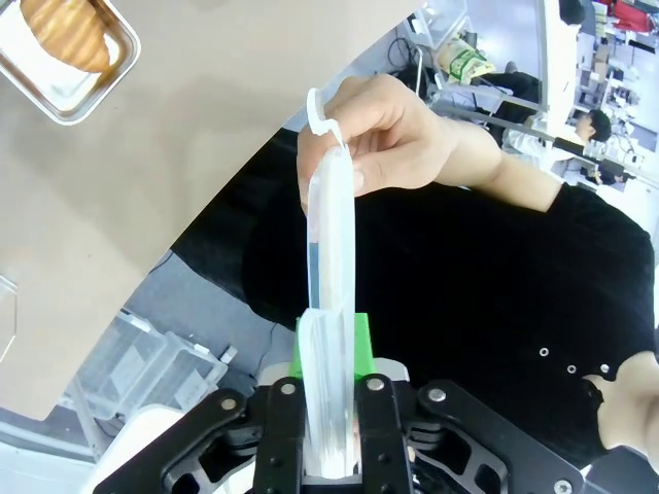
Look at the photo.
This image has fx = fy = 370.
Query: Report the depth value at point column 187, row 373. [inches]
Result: 69.8 inches
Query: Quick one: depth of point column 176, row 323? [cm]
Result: 166.3 centimeters
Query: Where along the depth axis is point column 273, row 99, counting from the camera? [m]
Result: 0.542 meters
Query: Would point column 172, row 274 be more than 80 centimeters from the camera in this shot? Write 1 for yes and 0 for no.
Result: 1
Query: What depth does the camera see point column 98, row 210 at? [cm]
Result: 42.1 centimeters
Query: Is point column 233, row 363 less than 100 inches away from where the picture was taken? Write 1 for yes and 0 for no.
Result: 1
